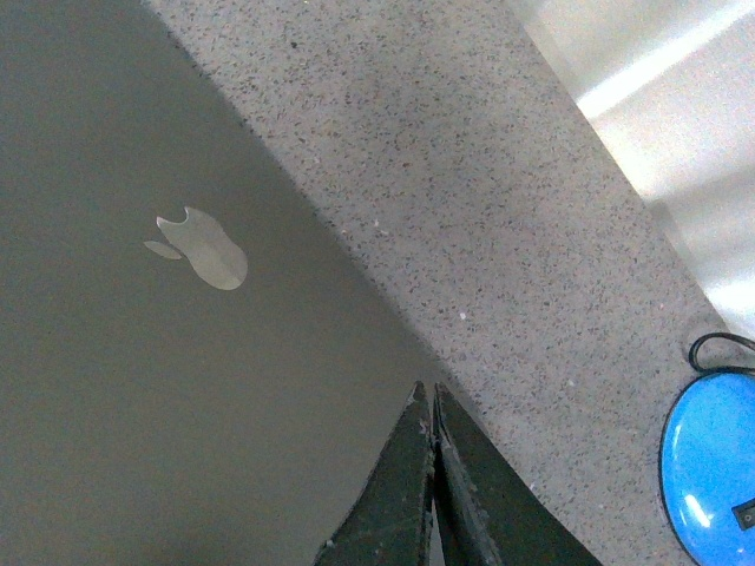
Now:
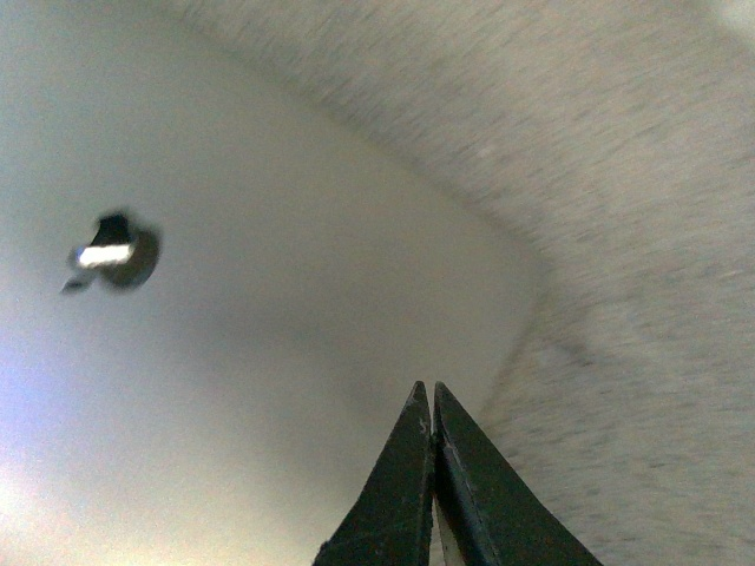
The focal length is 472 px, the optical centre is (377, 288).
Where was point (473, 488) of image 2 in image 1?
on the gripper
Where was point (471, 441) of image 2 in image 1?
on the gripper
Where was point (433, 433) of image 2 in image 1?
on the gripper
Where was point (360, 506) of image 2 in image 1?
on the gripper
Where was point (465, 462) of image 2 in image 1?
on the gripper
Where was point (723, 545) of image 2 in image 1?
out of view
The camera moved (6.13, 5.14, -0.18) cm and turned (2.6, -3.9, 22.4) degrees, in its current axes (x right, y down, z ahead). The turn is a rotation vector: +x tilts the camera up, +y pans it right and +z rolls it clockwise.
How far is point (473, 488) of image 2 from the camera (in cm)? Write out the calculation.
Match in image 1: it moves with the camera, so can't triangulate
Depth ≈ 6.8 cm
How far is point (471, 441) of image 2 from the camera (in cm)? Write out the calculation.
Match in image 1: it moves with the camera, so can't triangulate
Depth ≈ 7.8 cm
